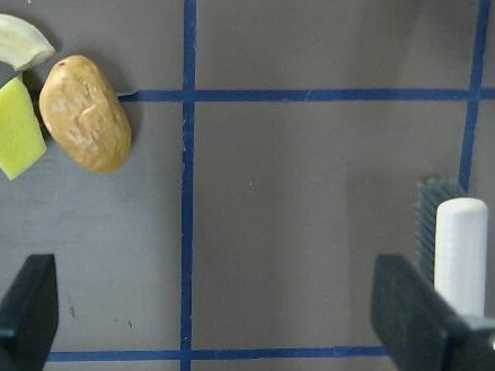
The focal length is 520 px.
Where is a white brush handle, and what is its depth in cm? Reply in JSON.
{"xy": [462, 218], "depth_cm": 39.4}
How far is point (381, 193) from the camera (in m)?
0.45
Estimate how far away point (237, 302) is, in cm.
45.4
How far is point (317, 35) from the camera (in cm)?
42.6
